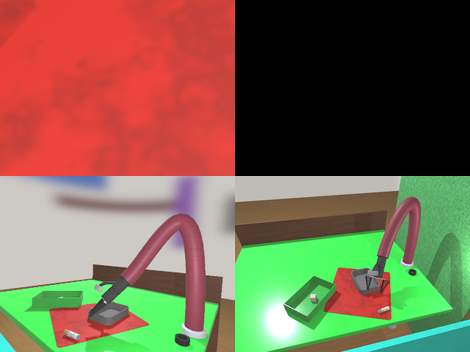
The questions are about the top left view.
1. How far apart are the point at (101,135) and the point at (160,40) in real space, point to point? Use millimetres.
42
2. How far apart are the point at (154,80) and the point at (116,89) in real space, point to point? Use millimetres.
14
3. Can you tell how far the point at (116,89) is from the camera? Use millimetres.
163
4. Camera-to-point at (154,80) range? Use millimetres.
162
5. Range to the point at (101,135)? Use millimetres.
156
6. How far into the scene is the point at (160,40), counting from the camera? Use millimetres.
170
